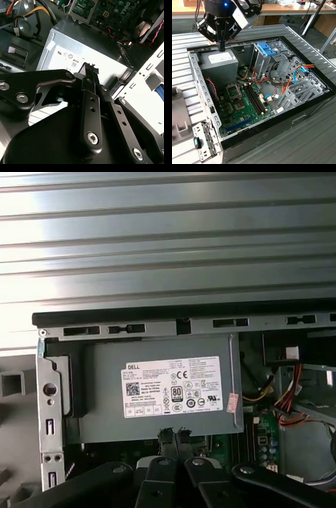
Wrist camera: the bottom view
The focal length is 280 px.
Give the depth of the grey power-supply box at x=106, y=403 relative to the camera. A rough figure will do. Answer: about 21 centimetres
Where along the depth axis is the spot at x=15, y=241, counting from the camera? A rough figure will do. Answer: about 36 centimetres
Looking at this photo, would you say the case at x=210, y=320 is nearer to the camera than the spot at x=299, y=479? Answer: yes
